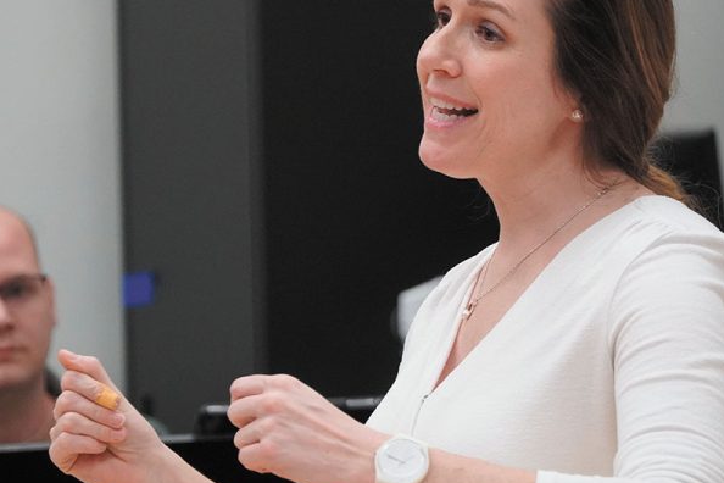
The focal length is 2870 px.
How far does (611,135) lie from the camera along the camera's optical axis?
2.74 m

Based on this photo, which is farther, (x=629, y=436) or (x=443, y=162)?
(x=443, y=162)

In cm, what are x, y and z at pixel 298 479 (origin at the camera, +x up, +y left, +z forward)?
(-18, 5, 221)

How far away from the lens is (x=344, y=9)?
277 inches

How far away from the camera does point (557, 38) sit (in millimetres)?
2676

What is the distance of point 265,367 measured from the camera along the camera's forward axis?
277 inches

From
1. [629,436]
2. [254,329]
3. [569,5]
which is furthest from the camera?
[254,329]

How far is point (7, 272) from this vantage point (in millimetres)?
5131

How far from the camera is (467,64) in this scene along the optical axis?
2.71 meters

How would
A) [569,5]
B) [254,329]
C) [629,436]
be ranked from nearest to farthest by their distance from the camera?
[629,436], [569,5], [254,329]

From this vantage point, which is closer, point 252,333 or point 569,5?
point 569,5

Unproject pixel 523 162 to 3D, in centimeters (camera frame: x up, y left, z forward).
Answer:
(8, -16, 276)

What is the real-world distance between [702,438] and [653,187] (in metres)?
0.65

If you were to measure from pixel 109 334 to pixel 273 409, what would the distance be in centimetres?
545

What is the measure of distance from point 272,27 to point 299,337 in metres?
0.75

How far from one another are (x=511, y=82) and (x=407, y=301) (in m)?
3.09

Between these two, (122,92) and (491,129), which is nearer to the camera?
(491,129)

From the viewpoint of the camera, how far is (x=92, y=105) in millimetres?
7627

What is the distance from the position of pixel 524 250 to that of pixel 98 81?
4925 mm

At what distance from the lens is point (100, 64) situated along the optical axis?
25.0 feet

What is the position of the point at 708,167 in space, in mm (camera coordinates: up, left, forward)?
(151, -708, 5870)

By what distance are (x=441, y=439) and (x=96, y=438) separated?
0.32m

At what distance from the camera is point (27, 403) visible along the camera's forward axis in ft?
16.5
